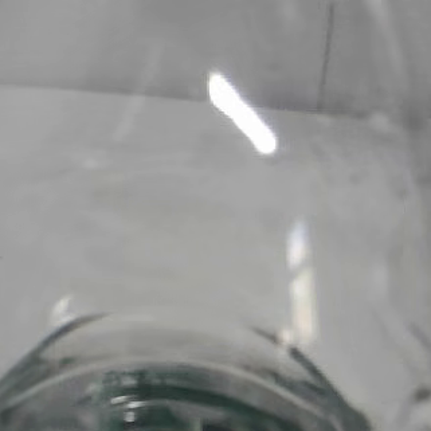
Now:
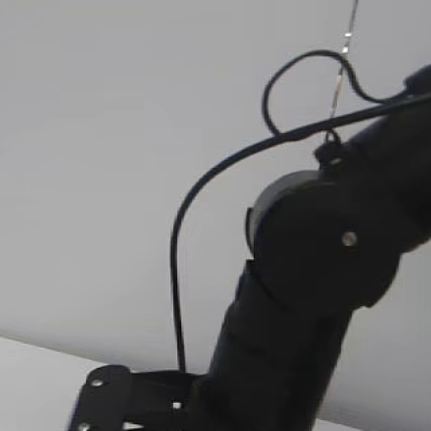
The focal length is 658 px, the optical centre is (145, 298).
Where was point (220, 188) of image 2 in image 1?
out of view
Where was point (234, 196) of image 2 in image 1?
out of view
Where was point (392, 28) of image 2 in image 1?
out of view
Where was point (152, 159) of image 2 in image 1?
out of view
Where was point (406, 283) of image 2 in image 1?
out of view
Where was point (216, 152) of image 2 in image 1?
out of view
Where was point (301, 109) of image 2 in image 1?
out of view
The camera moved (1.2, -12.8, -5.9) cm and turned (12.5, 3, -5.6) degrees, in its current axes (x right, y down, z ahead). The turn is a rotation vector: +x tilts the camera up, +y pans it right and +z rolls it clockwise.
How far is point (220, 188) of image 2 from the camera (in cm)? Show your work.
In image 1: out of view, so can't triangulate
Depth: about 66.0 cm
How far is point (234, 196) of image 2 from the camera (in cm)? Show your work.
In image 1: out of view, so can't triangulate
Depth: about 66.0 cm
